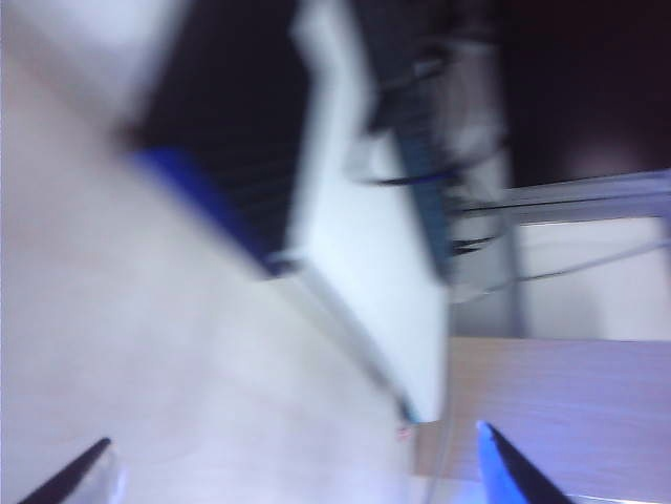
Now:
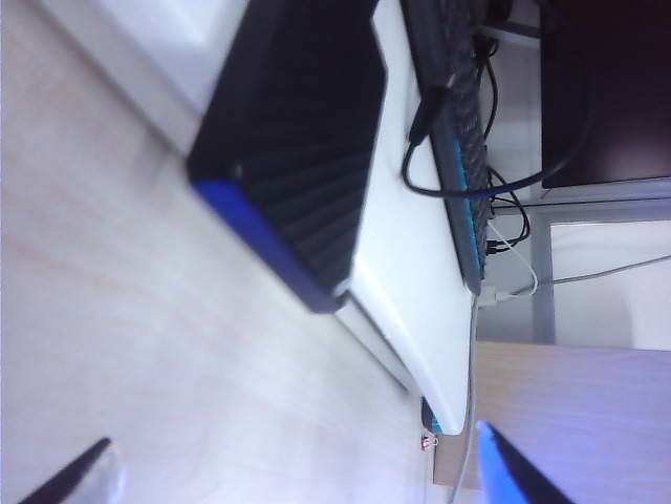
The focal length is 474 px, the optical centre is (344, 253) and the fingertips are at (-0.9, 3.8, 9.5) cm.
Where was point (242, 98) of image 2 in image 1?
[186, 84]
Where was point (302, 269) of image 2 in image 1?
[254, 228]
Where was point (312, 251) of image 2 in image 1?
[263, 214]
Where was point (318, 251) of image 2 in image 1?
[268, 215]
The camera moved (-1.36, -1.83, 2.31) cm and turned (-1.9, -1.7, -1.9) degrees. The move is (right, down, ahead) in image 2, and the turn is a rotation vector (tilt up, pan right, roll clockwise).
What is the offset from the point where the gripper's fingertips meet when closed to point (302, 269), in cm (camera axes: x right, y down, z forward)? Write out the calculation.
Match in image 1: (254, 228)
Lens distortion: small
Corrected for the turn = (254, 228) rotated by (1.9, 1.7, 1.9) degrees = (269, 210)
Disparity in y = 210 - 269 = -59 px
Pixels from centre = 210 - 253 = -43 px
Depth = (focal length * move down - pixels from centre * move ahead) / disparity = (474 * (-1.83) - (-43) * 2.31) / (-59) = (-867.42 - (-99.33)) / (-59) = -768.09 / (-59) = 13.0 cm
Right of the camera = (x - centre x) * depth / focal length = (302 - 344) * 13.0 / 474 = -1.2 cm
Down from the camera = (y - centre y) * depth / focal length = (269 - 253) * 13.0 / 474 = 0.4 cm
From the fingertips = (right, down, depth) - fingertips = (-1.2, 0.4, 13.0) - (-0.9, 3.8, 9.5) = (-0.3, -3.4, 3.5) cm
Is that point where the fingertips would close? no
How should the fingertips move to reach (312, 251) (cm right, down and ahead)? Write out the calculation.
Match in image 1: (263, 214)
Lens distortion: small
Corrected for the turn = (263, 214) rotated by (1.9, 1.7, 1.9) degrees = (279, 196)
Disparity in y = 196 - 251 = -55 px
Pixels from centre = 196 - 253 = -57 px
Depth = (focal length * move down - pixels from centre * move ahead) / disparity = (474 * (-1.83) - (-57) * 2.31) / (-55) = (-867.42 - (-131.67)) / (-55) = -735.75 / (-55) = 13.4 cm
Right of the camera = (x - centre x) * depth / focal length = (312 - 344) * 13.4 / 474 = -0.9 cm
Down from the camera = (y - centre y) * depth / focal length = (251 - 253) * 13.4 / 474 = -0.1 cm
From the fingertips = (right, down, depth) - fingertips = (-0.9, -0.1, 13.4) - (-0.9, 3.8, 9.5) = (0.0, -3.9, 3.9) cm
Is that point where the fingertips would close? no
